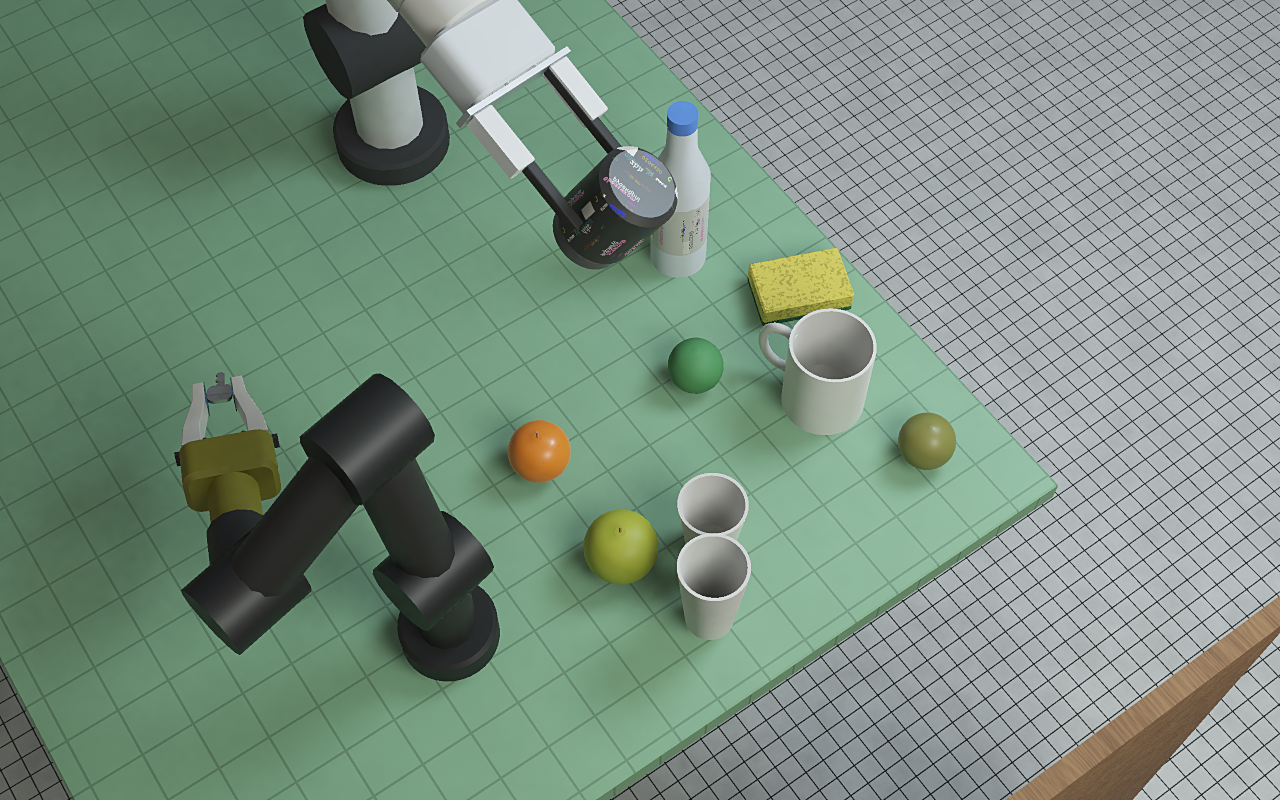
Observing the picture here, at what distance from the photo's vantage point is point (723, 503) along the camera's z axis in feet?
5.049

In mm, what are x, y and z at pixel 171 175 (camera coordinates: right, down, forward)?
(-521, -250, 1796)

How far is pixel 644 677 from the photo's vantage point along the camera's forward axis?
1496 mm

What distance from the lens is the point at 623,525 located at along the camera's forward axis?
1.503 m

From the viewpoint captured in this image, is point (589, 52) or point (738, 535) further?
point (589, 52)

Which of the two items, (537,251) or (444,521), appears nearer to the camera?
(444,521)

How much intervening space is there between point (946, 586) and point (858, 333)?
2.558 ft

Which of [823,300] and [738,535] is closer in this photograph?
[738,535]

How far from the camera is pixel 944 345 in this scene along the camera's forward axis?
8.100 ft

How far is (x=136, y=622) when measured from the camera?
1.524m

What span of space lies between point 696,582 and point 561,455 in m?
0.184

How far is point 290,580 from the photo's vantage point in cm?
129.1

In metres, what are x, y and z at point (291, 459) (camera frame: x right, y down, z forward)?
(-0.348, 0.059, 1.613)

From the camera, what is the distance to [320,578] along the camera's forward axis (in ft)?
5.076

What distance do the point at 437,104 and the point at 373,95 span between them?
0.120 meters

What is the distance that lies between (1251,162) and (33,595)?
201.5 cm

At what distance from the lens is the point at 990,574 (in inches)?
89.54
